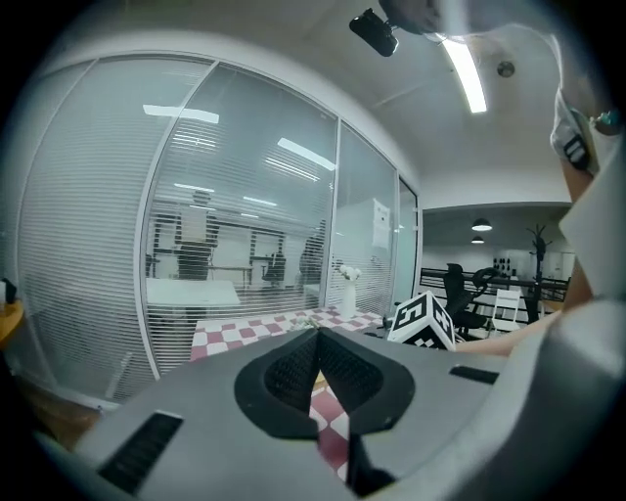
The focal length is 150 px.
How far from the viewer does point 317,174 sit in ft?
3.133

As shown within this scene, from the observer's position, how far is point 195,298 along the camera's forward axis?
0.579m

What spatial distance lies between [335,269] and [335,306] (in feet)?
0.886

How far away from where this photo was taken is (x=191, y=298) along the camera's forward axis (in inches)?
22.35

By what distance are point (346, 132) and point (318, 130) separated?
1.159ft

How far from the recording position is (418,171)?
7.113 feet

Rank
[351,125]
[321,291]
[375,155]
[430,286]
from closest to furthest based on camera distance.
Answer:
[321,291]
[351,125]
[375,155]
[430,286]

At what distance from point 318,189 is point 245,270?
69.5cm

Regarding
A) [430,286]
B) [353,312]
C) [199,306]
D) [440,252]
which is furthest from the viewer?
[440,252]

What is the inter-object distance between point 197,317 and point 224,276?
0.833 ft

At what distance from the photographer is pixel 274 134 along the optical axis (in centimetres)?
76.0

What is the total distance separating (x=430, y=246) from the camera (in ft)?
11.303

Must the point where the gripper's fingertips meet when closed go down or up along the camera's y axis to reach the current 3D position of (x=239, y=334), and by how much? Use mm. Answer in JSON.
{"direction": "down", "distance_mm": 296}

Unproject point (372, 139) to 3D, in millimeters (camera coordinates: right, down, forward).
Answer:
(630, -1240, 1336)

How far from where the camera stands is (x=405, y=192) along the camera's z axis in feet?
6.224

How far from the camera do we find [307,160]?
35.61 inches

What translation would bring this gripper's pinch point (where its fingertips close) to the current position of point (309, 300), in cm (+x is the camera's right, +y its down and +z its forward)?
(-4.4, 27.8, 85.3)

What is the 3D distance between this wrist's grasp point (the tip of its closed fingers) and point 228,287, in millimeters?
731

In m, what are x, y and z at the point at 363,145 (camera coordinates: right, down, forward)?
(0.485, -1.069, 1.254)

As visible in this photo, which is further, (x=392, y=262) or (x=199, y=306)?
(x=392, y=262)

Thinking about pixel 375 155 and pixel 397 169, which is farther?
pixel 397 169

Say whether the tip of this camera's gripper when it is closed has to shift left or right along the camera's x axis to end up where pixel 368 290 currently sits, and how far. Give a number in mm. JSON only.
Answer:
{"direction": "right", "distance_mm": 497}

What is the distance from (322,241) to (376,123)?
5.670 ft

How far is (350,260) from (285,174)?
789mm

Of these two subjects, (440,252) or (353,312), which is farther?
(440,252)

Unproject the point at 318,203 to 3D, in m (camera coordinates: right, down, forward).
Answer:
(0.023, -0.330, 0.968)

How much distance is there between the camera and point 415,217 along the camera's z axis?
7.030 feet
